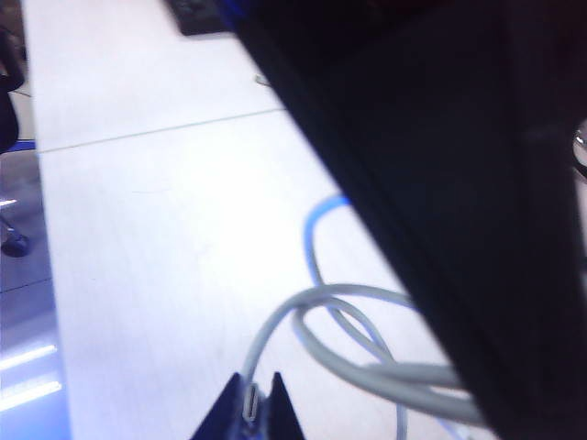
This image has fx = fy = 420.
[request] What distance separates point (216, 252) from the camera? Measure in cm. Round it.
[reply] 36
[request] What distance separates point (296, 77) from the camera? Measure in cm. Round it.
[reply] 7
[request] What distance separates point (232, 47) from the camera? Measure in cm. Round it.
[reply] 59
[request] What distance separates point (44, 322) from the camera? Measure in cm. Round it.
[reply] 121
